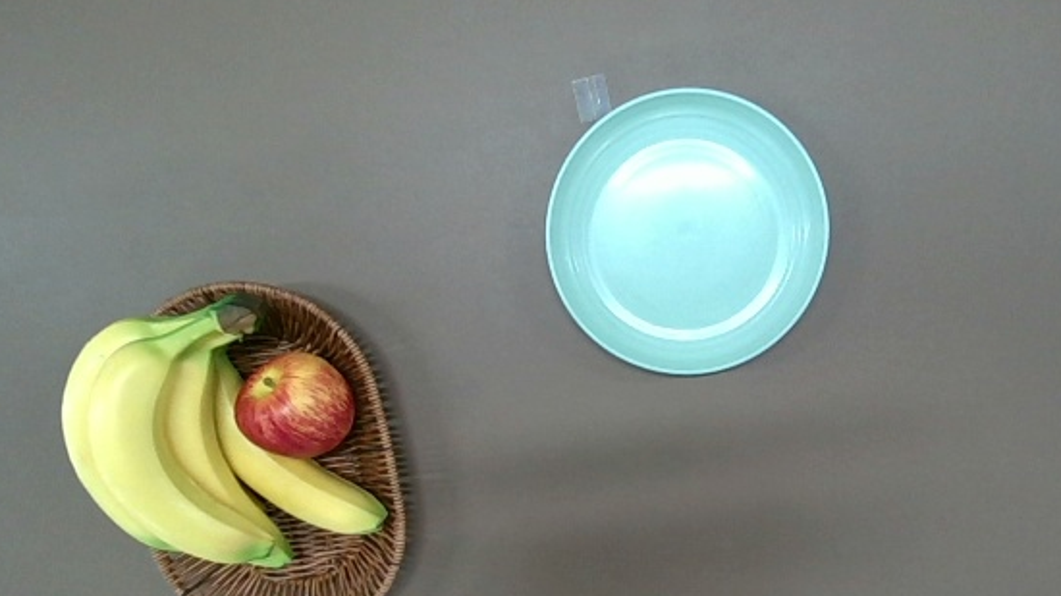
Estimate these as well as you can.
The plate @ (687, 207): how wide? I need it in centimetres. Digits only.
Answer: 20
